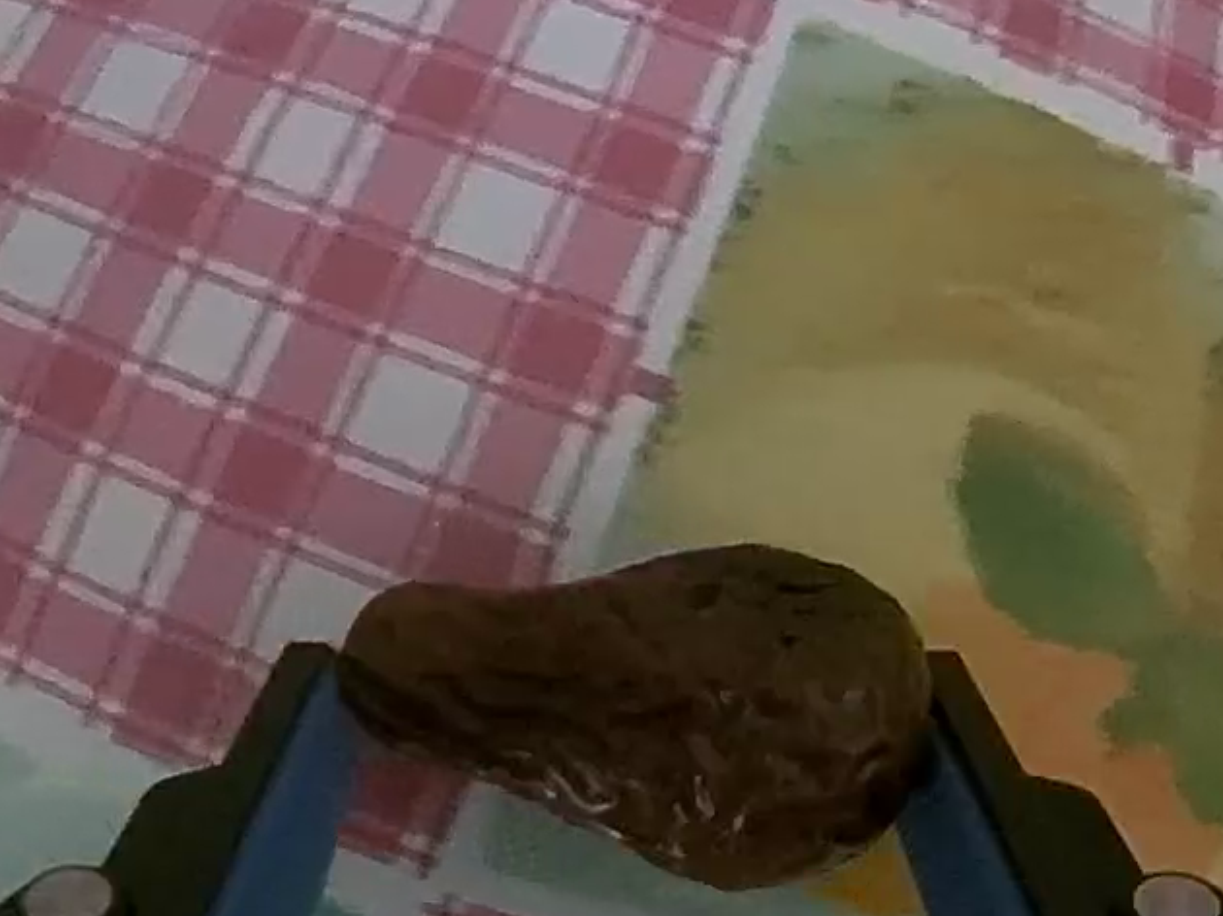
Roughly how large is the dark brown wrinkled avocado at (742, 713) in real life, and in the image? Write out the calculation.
True size: about 4.6 cm
Edge pixels: (465, 588), (906, 787)
Size in pixels = sqrt((906 - 465)^2 + (787 - 588)^2) = 484 px
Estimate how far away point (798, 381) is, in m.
0.142
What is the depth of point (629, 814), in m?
0.104
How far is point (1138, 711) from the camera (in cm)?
13.3
